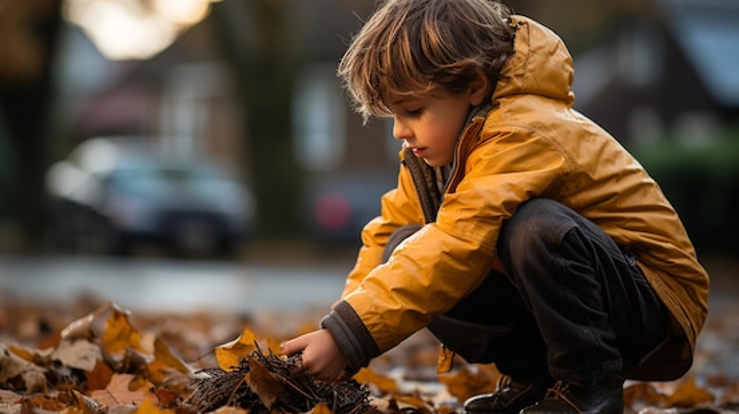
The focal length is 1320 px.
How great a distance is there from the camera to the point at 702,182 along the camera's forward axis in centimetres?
1675

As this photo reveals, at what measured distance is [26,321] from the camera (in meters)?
6.61

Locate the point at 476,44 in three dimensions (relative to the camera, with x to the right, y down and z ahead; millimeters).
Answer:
(289, -438, 3563)

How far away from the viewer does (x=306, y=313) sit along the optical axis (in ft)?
30.7

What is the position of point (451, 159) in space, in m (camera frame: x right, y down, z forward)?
(0.22, -0.13, 3.63)

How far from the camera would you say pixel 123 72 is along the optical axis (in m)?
50.1

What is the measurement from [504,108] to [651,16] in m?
22.7

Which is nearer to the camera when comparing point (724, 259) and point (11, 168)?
point (724, 259)

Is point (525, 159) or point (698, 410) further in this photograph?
point (698, 410)

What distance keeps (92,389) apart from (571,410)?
1.45 metres

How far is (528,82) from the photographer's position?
3567 mm

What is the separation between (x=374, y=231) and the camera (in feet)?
13.2

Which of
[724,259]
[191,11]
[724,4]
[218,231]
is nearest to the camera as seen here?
[724,259]

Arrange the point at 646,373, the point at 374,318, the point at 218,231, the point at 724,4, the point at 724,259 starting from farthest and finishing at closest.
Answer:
1. the point at 724,4
2. the point at 218,231
3. the point at 724,259
4. the point at 646,373
5. the point at 374,318

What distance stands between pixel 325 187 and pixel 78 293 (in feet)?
57.9

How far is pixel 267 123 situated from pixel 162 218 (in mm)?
3667

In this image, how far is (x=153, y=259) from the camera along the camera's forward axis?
2056cm

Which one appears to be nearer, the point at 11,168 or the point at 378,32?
the point at 378,32

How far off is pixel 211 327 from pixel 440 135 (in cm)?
364

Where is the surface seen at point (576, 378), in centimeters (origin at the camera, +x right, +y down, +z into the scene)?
(56, 46, 355)

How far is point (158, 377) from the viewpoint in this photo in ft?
13.6

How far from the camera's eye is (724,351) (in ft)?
22.7

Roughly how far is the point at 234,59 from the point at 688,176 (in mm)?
10127
